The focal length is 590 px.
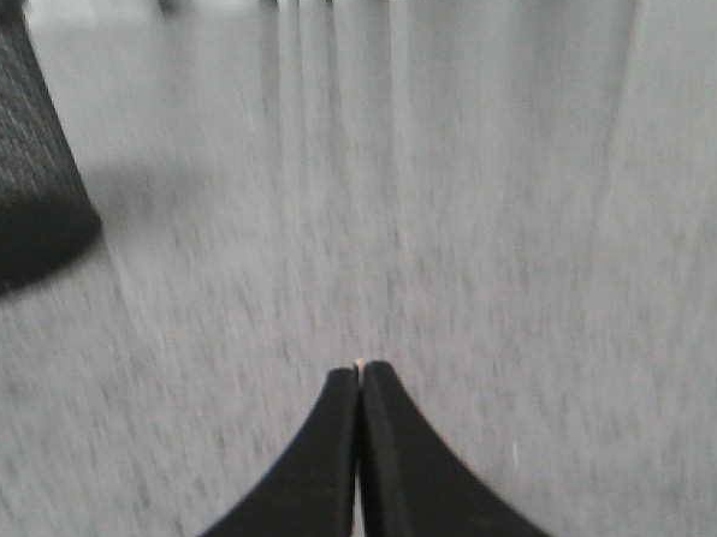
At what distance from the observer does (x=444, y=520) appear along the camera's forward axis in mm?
66

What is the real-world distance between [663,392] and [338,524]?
14.3 cm

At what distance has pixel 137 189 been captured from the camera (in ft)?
0.990

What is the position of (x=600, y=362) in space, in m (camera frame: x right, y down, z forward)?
(0.076, 0.029, 0.186)

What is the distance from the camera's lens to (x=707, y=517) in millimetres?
145

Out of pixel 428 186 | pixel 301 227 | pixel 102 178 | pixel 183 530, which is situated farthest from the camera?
pixel 102 178

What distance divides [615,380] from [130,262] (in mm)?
191

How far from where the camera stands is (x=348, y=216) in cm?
26.6

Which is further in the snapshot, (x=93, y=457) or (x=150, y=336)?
(x=150, y=336)

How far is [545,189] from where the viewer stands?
0.272m

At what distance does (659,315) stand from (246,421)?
0.461ft

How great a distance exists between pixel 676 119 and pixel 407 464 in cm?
31.2

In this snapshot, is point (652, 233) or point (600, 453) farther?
point (652, 233)

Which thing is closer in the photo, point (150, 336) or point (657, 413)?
point (657, 413)

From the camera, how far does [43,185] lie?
0.779 ft

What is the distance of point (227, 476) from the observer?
164mm

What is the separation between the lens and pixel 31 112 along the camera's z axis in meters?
0.224

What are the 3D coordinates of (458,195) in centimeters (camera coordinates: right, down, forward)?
(4.7, -3.4, 27.4)

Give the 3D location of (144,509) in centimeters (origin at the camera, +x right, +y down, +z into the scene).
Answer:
(-5.6, 6.3, 15.8)

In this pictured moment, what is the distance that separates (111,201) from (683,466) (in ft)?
0.861

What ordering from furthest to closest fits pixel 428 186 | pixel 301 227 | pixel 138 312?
pixel 428 186 > pixel 301 227 > pixel 138 312

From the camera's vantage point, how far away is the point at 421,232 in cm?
25.1

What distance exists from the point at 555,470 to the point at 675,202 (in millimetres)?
152
